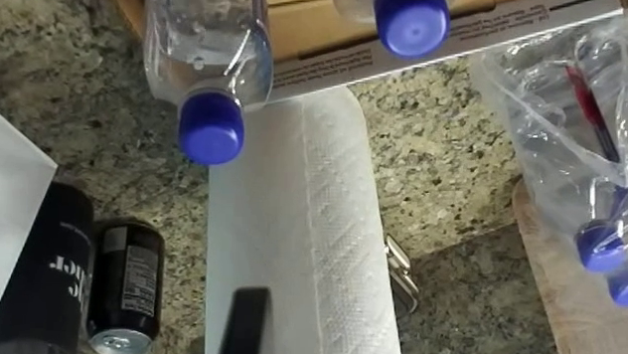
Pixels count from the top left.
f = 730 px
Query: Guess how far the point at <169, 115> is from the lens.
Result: 0.614 metres
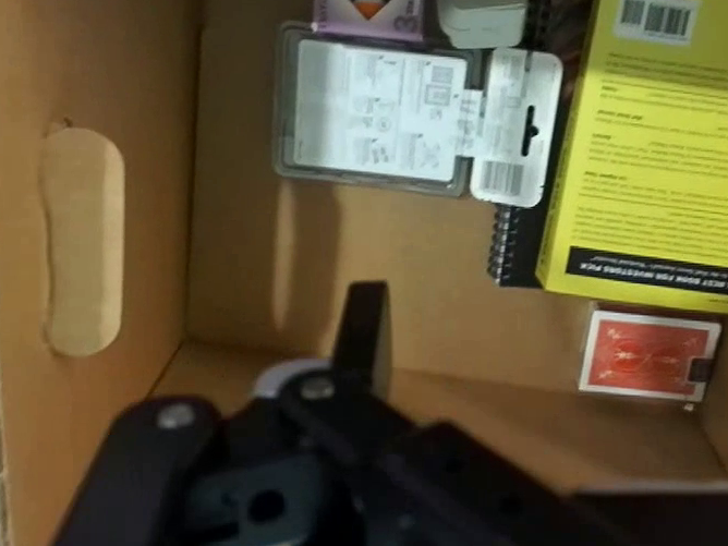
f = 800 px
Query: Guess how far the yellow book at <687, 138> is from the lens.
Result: 0.471 metres
